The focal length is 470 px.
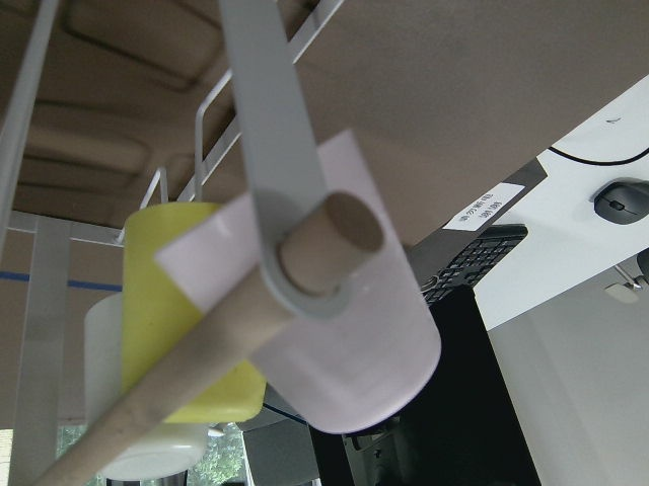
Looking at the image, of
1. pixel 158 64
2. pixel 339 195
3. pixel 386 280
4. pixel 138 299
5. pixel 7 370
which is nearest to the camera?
pixel 339 195

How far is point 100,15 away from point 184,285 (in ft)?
0.451

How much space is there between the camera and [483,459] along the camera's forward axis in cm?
43.5

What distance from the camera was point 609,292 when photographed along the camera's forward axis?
164.8 cm

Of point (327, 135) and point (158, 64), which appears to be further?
point (327, 135)

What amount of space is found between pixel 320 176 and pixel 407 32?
0.181m

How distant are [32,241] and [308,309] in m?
0.309

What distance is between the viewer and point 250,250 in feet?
0.432

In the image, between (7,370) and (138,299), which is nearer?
(138,299)

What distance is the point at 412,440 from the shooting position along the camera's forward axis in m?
0.546

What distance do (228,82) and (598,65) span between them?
237 mm

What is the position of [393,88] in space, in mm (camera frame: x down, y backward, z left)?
(-91, -279, -41)

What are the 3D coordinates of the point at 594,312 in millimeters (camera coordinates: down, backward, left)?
(324, -2132, -1225)

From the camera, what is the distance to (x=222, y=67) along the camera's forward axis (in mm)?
239

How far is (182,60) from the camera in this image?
0.758 feet

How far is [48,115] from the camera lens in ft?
0.787

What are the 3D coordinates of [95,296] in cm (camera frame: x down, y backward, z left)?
(4.6, -39.6, 19.4)

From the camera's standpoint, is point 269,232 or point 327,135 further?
point 327,135

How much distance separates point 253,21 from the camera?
0.402 ft

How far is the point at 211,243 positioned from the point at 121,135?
16.1cm

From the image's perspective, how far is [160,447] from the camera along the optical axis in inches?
8.39

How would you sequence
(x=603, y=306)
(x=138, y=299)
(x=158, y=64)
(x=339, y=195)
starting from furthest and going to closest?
(x=603, y=306) > (x=158, y=64) > (x=138, y=299) > (x=339, y=195)

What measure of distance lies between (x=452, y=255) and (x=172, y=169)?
0.385 metres
